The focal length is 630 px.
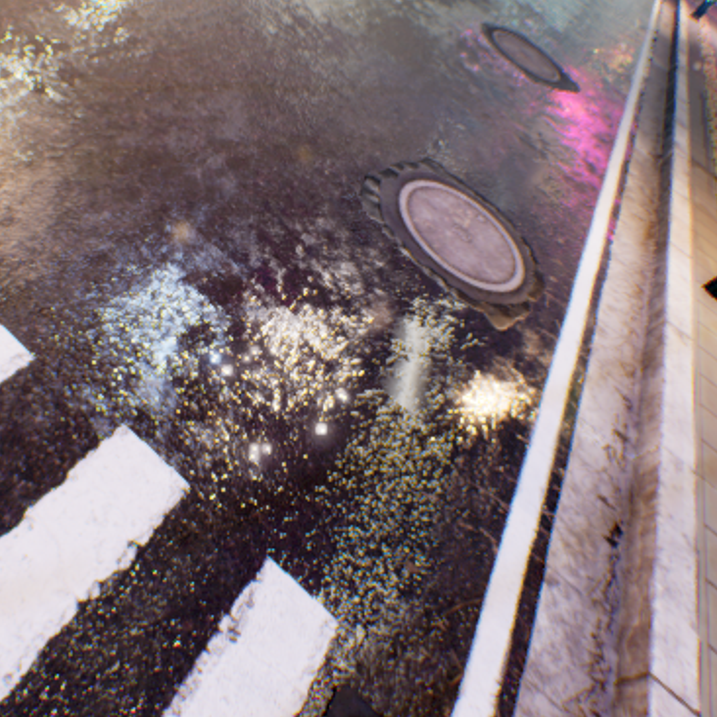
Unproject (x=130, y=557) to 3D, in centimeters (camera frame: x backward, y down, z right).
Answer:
(-211, 65, -77)

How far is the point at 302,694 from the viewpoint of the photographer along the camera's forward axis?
2.23 m

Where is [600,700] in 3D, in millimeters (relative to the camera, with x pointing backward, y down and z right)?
(-2889, 1320, 922)

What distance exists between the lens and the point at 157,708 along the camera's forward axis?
1.95m

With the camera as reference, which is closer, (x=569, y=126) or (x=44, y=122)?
(x=44, y=122)

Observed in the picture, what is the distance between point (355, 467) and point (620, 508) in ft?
5.29

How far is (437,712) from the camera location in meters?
2.47

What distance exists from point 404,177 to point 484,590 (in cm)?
286

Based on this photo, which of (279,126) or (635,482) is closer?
(635,482)

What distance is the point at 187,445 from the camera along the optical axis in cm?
245

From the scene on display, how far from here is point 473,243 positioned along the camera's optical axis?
4.54 meters

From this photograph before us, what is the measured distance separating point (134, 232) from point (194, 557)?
1.53 metres

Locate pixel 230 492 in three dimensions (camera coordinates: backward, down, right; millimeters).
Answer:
(-2448, 499, -505)

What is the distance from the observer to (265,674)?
2185 mm

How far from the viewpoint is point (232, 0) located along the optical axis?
15.8 ft

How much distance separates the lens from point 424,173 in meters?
4.78

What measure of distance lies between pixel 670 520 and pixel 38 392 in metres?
3.05

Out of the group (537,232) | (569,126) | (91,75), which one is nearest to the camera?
(91,75)

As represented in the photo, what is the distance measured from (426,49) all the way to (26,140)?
487 cm

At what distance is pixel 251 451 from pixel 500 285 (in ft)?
8.00

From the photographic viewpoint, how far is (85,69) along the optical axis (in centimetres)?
334

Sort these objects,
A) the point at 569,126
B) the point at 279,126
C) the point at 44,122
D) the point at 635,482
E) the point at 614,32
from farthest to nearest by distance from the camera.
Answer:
the point at 614,32 → the point at 569,126 → the point at 279,126 → the point at 635,482 → the point at 44,122

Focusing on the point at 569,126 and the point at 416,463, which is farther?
the point at 569,126
